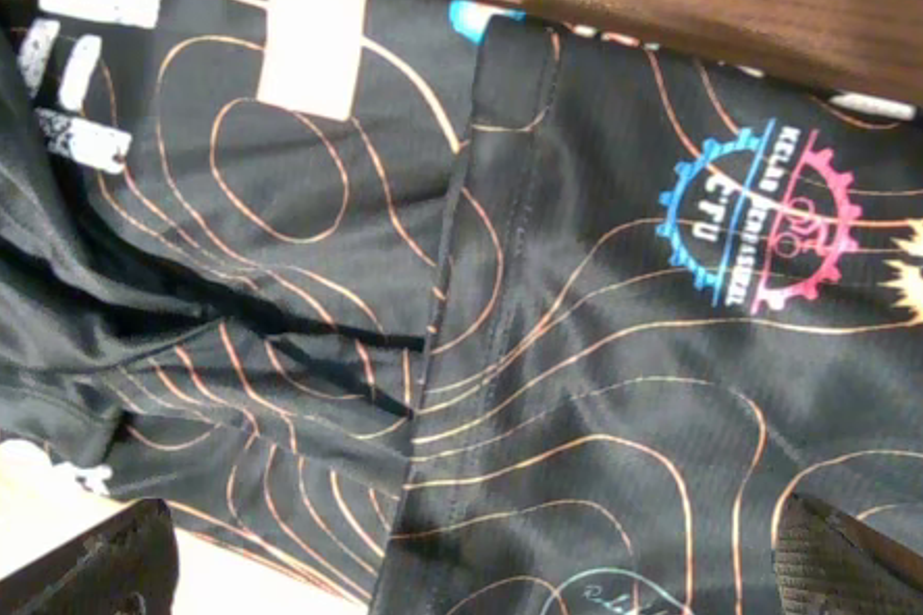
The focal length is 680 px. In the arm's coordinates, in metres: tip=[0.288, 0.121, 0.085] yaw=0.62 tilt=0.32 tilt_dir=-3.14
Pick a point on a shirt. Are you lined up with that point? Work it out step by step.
Shirt: at (645, 350)
Going straight down, the gripper lands at: (554, 365)
Error right in the picture ≈ 0.021 m
Error up in the picture ≈ 0.006 m
Picture right, in the arm's axes = (cos(yaw), sin(yaw)) = (cos(0.62), sin(0.62)) = (0.814, 0.581)
Picture up, in the arm's axes = (-sin(yaw), cos(yaw)) = (-0.581, 0.814)
Move = error right * picture right + error up * picture up = 0.021 * (0.814, 0.581) + 0.006 * (-0.581, 0.814) = (0.014, 0.017) m
New position = tip + move = (0.288, 0.121) + (0.014, 0.017) = (0.302, 0.138) m
Distance to move = sqrt(0.014^2 + 0.017^2) = 0.022 m
Lined up (within 0.02 m)? 0.022 >= 0.02, so no
